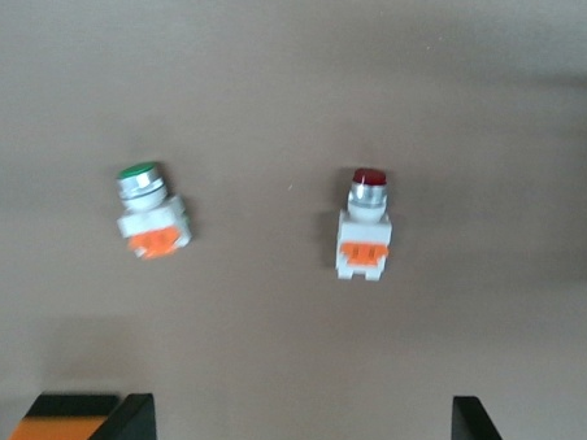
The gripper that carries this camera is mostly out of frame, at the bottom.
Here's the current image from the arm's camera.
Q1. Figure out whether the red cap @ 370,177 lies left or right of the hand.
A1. The red cap @ 370,177? right.

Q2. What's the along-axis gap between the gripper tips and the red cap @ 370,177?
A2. Roughly 20.3 centimetres ahead of the tips.

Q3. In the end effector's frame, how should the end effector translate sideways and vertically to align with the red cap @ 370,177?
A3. The gripper should go 3.5 centimetres to the right and 8.5 centimetres up.

